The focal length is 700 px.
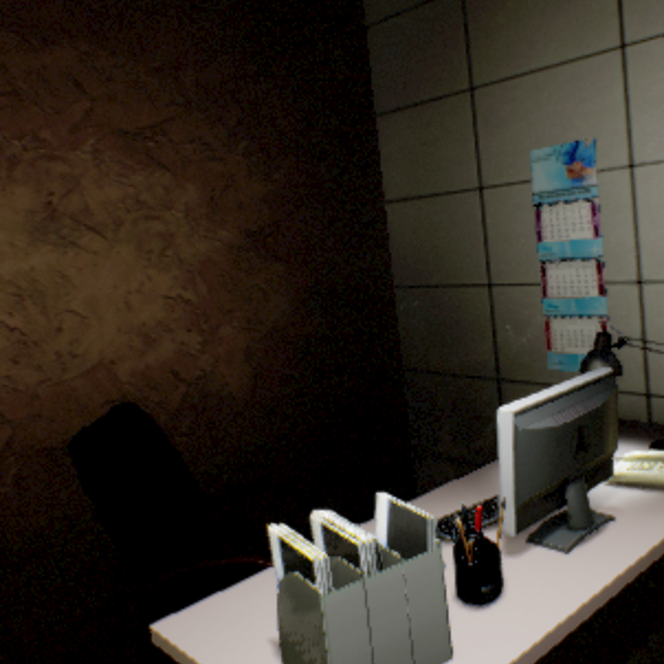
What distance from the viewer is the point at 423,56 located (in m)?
3.56

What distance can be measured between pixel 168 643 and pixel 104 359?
1.53 meters

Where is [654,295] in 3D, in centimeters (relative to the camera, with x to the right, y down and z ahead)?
(135, -16, 280)

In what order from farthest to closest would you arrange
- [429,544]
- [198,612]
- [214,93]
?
1. [214,93]
2. [198,612]
3. [429,544]

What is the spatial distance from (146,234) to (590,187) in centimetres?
194

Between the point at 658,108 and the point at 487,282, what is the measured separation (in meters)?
1.18

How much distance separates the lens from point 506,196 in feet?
10.8

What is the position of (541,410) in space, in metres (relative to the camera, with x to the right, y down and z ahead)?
(0.57, 0.20, 1.84)

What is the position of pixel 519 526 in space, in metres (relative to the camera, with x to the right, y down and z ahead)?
(0.51, 0.51, 1.84)

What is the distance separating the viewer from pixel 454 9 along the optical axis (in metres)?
3.35

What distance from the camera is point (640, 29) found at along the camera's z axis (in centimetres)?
264

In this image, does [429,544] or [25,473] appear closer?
[429,544]

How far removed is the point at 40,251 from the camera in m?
2.89

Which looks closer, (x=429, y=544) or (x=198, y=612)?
(x=429, y=544)

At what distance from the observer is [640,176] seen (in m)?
2.75

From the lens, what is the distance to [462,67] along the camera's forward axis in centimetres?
337

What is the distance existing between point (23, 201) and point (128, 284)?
0.52m

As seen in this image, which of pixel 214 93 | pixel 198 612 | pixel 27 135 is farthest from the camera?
pixel 214 93

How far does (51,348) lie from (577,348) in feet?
7.31

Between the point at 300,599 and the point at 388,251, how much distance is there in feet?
9.14

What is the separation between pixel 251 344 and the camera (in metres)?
3.48

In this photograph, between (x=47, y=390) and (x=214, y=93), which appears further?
(x=214, y=93)

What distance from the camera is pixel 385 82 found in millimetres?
3806
